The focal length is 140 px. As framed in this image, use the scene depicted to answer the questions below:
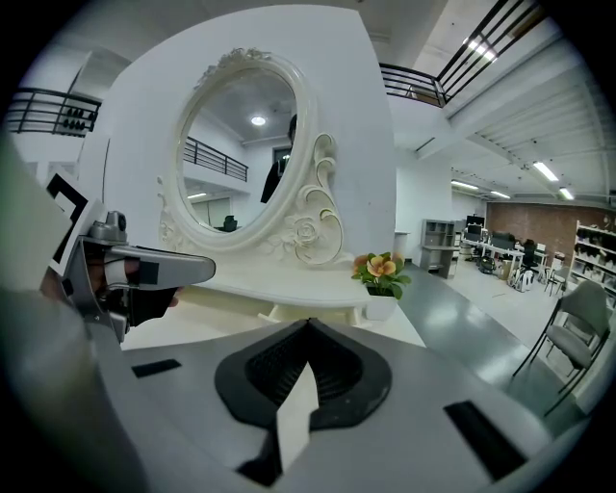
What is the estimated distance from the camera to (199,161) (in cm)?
280.3

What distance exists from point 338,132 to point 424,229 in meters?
3.57

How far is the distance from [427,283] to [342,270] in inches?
104.38

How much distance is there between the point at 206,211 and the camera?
4.03 meters

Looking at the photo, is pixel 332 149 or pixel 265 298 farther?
pixel 332 149

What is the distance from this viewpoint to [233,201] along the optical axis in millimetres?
4146

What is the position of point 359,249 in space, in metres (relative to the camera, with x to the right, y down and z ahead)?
(0.129, 0.009, 0.362)

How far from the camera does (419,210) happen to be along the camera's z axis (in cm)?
279.6

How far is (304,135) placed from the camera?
283mm

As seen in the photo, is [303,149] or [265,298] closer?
[265,298]

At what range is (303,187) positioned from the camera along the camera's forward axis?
0.31m

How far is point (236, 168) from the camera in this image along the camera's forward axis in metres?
3.83

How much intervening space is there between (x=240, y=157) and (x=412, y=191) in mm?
4827

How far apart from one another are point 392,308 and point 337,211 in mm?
242

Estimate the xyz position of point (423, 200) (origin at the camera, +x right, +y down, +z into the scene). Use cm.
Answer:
(259.8, -103.9, 272.8)

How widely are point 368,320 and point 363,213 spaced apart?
25.4 centimetres

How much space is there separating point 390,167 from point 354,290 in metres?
0.32

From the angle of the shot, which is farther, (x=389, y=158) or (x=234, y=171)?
(x=234, y=171)

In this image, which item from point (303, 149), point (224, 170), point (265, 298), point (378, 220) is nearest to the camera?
point (265, 298)

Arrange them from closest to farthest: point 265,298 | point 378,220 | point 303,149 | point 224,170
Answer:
point 265,298
point 303,149
point 378,220
point 224,170

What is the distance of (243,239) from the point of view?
0.35m

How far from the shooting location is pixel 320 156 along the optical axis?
0.29 metres

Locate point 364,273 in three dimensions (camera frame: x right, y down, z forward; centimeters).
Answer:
(11.5, 5.7, 29.1)
